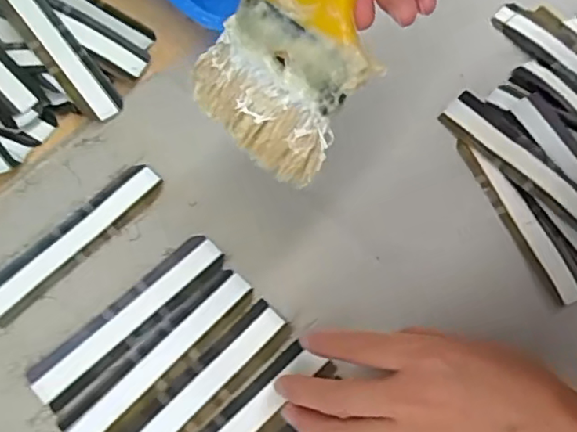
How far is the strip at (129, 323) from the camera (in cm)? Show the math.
Edge pixels: (34, 391), (210, 241)
Actual span ≈ 14.9 cm
Span in pixels = sqrt((210 - 34)^2 + (391 - 241)^2) = 231 px
Focal length ≈ 590 px
Depth = focal length * actual span / span in pixels = 590 * 14.9 / 231 = 38.1 cm
